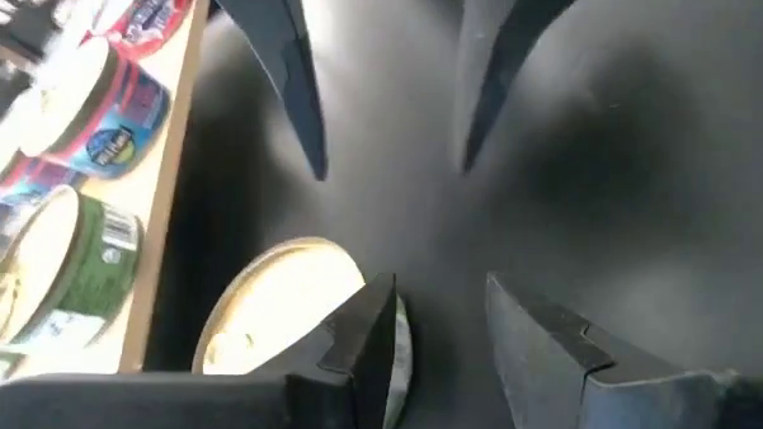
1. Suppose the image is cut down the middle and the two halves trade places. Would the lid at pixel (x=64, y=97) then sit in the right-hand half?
Yes
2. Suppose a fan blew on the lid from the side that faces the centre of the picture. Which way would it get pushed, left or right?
Left
